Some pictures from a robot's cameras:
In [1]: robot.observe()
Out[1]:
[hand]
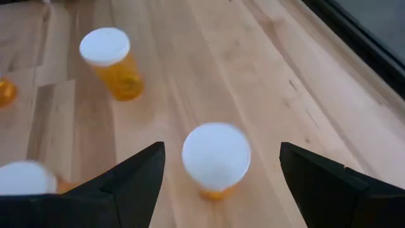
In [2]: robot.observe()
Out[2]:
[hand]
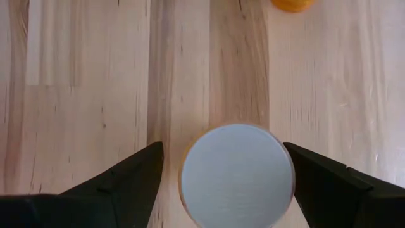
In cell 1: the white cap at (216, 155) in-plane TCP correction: 4 mm left and 15 mm down.
